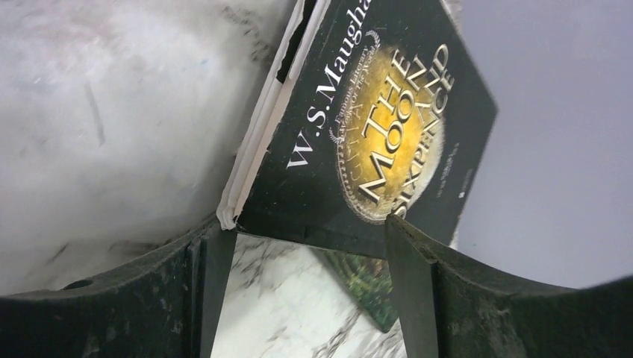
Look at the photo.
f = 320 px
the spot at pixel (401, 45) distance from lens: 16.4 centimeters
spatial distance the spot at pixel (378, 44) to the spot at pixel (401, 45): 1.9 centimeters
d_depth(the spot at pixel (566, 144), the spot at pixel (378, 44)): 13.8 centimeters
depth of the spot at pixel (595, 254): 31.6 centimeters
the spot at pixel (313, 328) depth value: 22.3 centimeters
